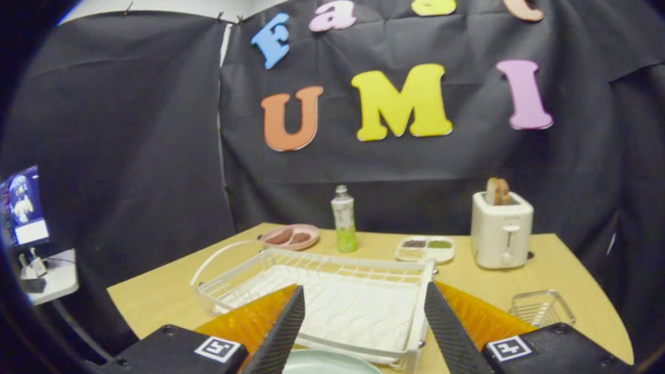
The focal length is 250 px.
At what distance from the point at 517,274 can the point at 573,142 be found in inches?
21.19

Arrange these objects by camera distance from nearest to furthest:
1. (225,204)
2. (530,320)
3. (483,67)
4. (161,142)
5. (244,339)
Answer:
1. (244,339)
2. (530,320)
3. (483,67)
4. (161,142)
5. (225,204)

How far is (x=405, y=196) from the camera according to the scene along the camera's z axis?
77.3 cm

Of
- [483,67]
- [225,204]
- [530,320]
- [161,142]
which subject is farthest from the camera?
[225,204]

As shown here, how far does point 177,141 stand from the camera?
2.905 ft

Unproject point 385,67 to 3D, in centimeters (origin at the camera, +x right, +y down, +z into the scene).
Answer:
(16.4, -46.5, 73.4)

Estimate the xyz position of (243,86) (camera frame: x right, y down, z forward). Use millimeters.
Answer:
(-423, -523, 994)

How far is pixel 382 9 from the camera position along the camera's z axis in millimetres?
689

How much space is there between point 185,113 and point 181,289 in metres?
0.825

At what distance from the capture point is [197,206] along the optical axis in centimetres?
97.7

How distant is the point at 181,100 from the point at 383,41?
2.842 feet

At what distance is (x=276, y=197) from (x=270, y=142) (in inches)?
10.02

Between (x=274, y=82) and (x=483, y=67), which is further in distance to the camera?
(x=274, y=82)

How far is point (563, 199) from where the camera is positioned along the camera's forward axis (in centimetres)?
53.5

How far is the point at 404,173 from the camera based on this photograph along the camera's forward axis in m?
0.762

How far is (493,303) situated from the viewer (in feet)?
1.059

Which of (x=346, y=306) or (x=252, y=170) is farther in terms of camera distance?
(x=252, y=170)

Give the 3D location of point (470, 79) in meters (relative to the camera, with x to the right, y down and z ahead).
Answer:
(0.422, -0.400, 0.622)

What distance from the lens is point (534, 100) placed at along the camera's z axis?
0.533 meters

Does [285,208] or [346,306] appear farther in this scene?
[285,208]

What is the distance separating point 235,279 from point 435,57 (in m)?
0.938

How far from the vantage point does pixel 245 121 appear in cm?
100.7

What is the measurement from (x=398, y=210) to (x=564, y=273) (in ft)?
1.852
